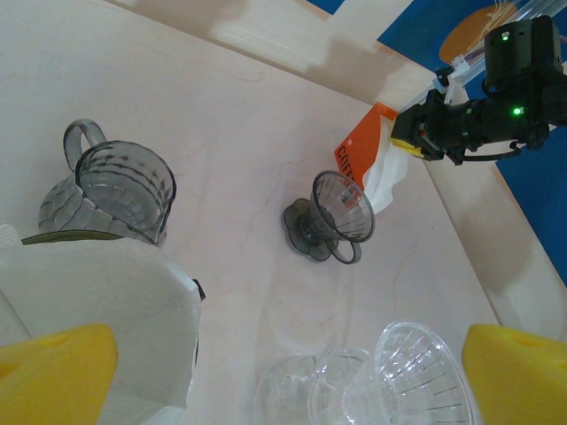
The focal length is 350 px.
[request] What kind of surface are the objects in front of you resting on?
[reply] A pale, flat tabletop
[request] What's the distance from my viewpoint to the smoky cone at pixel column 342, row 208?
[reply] ~49.4 cm
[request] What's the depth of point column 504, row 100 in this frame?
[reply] ~39.0 cm
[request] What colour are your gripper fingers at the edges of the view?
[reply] Yellow
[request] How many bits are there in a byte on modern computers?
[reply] Eight bits
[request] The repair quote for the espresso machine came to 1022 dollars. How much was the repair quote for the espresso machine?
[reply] The repair quote was 1022 dollars.
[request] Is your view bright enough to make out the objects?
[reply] Yes, it's well lit
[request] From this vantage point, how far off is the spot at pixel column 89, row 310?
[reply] ~17.8 cm
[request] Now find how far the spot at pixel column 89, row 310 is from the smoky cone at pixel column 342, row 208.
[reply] ~36.9 cm
